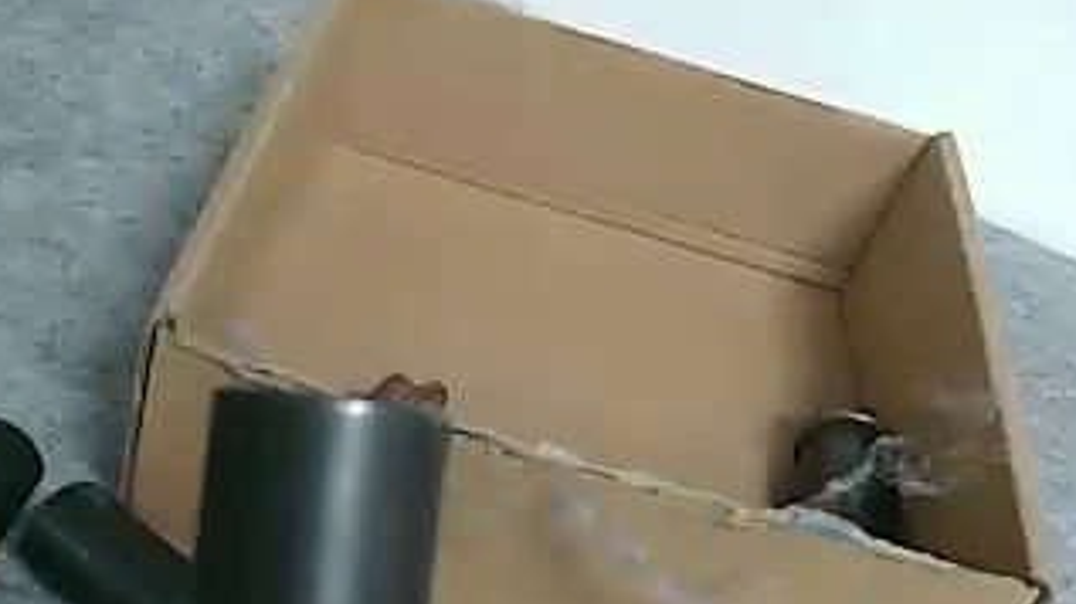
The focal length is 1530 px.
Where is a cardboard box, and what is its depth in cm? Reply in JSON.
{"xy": [646, 256], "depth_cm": 38.4}
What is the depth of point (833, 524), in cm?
24.3
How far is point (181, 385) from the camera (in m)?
0.25
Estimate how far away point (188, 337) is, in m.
0.25
